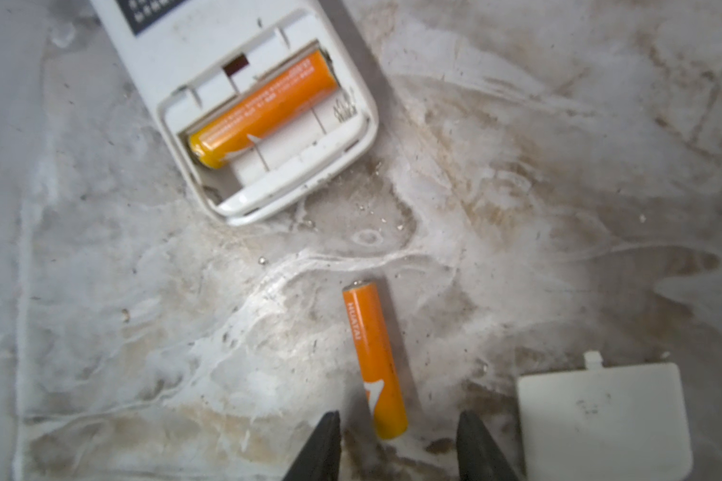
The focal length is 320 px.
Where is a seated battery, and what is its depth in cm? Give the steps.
Pixel: (262, 106)
Opposite edges: (196, 158), (328, 68)
Apparent span = sqrt((328 - 196)^2 + (158 - 68)^2) = 160 px
Real span: about 4.2 cm
Distance from the camera = focal length * real span / apparent span = 320 * 4.2 / 160 = 8.4 cm
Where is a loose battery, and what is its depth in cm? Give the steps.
Pixel: (375, 358)
Opposite edges: (358, 282), (393, 438)
Apparent span = sqrt((393 - 358)^2 + (438 - 282)^2) = 160 px
Real span: about 4.3 cm
Distance from the camera = focal length * real span / apparent span = 320 * 4.3 / 160 = 8.6 cm
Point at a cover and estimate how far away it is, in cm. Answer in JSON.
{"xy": [602, 427], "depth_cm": 9.5}
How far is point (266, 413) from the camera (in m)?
0.10
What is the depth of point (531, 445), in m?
0.10
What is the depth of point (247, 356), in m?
0.10
